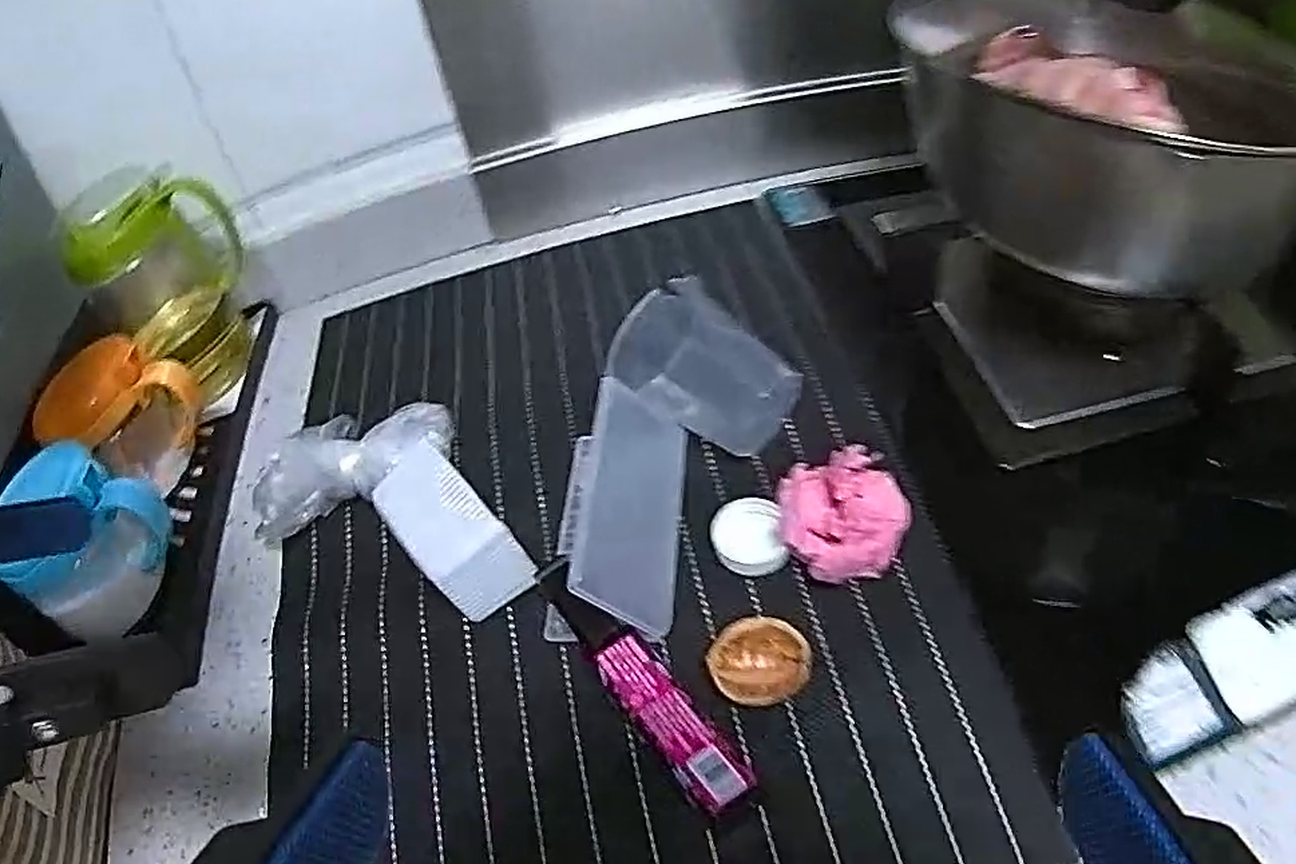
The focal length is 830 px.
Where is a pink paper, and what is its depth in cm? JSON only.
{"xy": [840, 515], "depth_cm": 31.9}
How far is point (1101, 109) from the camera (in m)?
0.297
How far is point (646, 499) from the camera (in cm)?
33.9
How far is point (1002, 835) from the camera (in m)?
0.262
